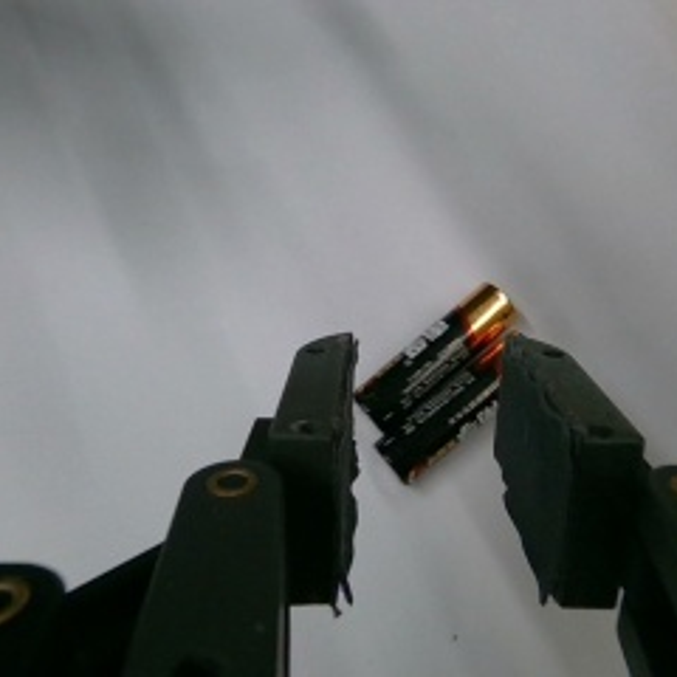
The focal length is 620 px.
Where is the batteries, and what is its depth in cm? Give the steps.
Pixel: (438, 385)
Opposite edges: (382, 436), (517, 313)
Size in pixels = sqrt((517 - 382)^2 + (436 - 313)^2) = 183 px
Real size: about 4.9 cm
Distance from the camera = focal length * real size / size in pixels = 620 * 4.9 / 183 = 16.6 cm
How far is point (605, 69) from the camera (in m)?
0.20
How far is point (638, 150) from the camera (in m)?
0.19
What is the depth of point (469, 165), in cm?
19.5
